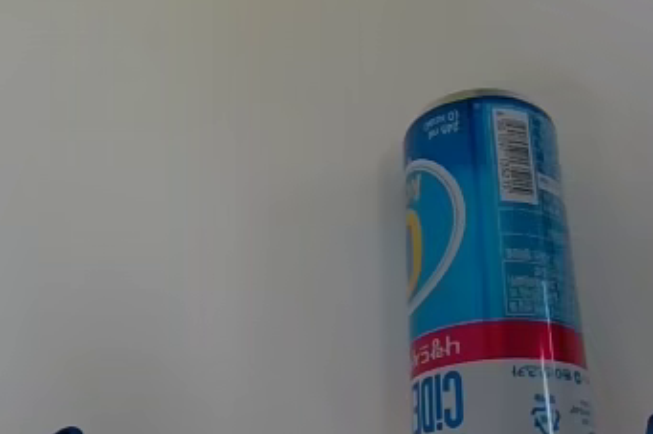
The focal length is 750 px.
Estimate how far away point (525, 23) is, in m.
0.32
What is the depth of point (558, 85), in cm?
30.3
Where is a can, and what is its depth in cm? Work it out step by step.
Position in the image: (495, 314)
Edges: (410, 323), (579, 315)
Apparent size = √((579 − 410)² + (323 − 315)²) = 169 px
Real size ≈ 5.0 cm
Depth = focal length × real size / apparent size = 750 × 5.0 / 169 = 22.2 cm
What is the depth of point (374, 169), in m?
0.29
